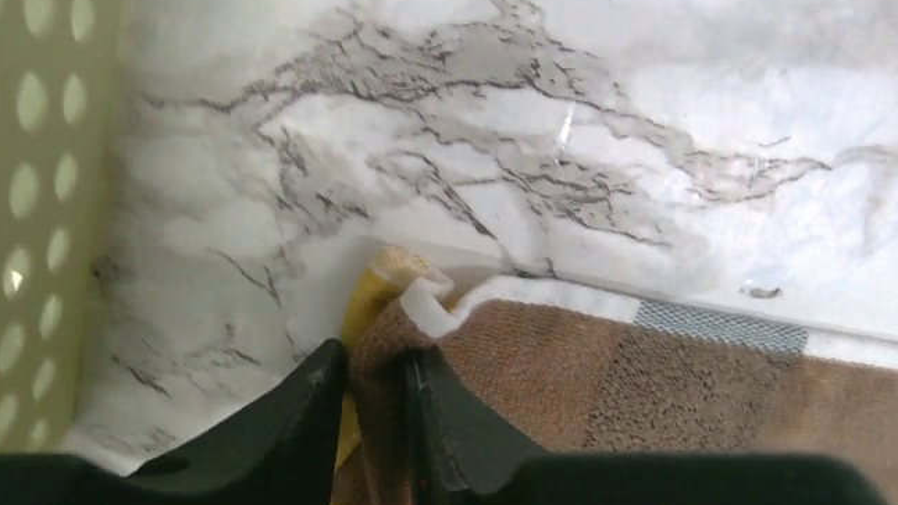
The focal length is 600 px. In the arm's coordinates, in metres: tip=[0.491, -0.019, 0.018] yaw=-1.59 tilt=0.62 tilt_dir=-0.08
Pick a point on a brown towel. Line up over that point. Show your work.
Brown towel: at (616, 373)
Going straight down, the gripper lands at: (373, 351)
Error right in the picture ~ 0.062 m
Error up in the picture ~ -0.008 m
Picture right, in the arm's axes = (cos(yaw), sin(yaw)) = (cos(-1.59), sin(-1.59)) = (-0.019, -1.000)
Picture up, in the arm's axes = (-sin(yaw), cos(yaw)) = (1.000, -0.019)
Move = error right * picture right + error up * picture up = 0.062 * (-0.019, -1.000) + (-0.008) * (1.000, -0.019) = (-0.009, -0.062) m
New position = tip + move = (0.491, -0.019) + (-0.009, -0.062) = (0.482, -0.081) m
Distance to move = sqrt((-0.009)**2 + (-0.062)**2) = 0.063 m
Lined up before moving (within 0.02 m)? 0.063 >= 0.02, so no
